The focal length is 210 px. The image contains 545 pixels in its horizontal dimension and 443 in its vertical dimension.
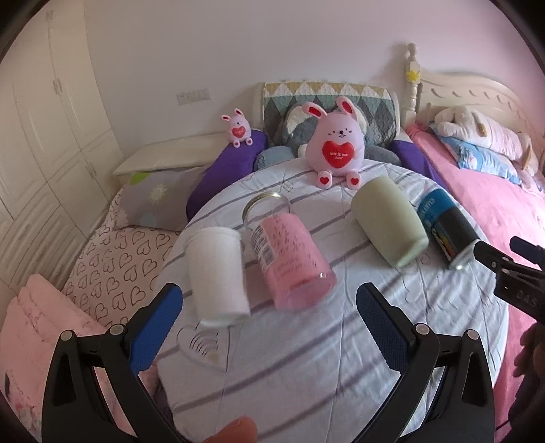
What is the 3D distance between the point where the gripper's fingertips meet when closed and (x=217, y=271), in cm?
8.6

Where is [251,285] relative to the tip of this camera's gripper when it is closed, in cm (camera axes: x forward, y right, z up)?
(11.6, -2.0, -3.9)

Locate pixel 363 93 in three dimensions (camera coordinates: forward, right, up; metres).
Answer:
(0.817, 0.478, 0.650)

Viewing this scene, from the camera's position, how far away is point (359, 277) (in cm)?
23.6

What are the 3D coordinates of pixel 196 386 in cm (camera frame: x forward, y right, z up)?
(16.2, -7.4, -17.0)

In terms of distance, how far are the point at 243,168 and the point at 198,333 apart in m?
0.64

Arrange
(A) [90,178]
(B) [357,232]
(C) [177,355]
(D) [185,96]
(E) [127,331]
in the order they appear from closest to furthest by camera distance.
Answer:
1. (E) [127,331]
2. (C) [177,355]
3. (B) [357,232]
4. (D) [185,96]
5. (A) [90,178]

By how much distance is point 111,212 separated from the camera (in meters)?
1.14

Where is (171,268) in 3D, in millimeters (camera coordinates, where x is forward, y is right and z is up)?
(278, -140, -64)

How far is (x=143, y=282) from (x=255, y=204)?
2.544ft

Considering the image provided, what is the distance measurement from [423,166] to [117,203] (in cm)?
168.9

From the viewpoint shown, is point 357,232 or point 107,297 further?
point 107,297

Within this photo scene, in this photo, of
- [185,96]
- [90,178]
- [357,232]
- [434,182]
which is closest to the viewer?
[357,232]

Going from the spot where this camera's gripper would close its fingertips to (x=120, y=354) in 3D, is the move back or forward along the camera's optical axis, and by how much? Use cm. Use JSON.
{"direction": "back", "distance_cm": 8.1}

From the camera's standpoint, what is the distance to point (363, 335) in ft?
0.61

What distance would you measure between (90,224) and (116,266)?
91.6 cm

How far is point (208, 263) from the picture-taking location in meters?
0.20

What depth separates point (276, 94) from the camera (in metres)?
0.90

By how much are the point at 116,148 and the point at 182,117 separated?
84.1cm

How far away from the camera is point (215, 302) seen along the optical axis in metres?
0.18

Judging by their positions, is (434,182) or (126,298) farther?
(126,298)

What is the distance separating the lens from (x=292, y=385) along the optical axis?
15.9cm

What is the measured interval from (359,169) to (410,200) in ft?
0.39

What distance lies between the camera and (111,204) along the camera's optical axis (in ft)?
3.86

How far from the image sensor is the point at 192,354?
0.617ft

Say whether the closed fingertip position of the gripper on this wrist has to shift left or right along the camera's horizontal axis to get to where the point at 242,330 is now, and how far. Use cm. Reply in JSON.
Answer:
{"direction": "left", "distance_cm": 2.7}

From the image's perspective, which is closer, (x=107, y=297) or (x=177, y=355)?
(x=177, y=355)
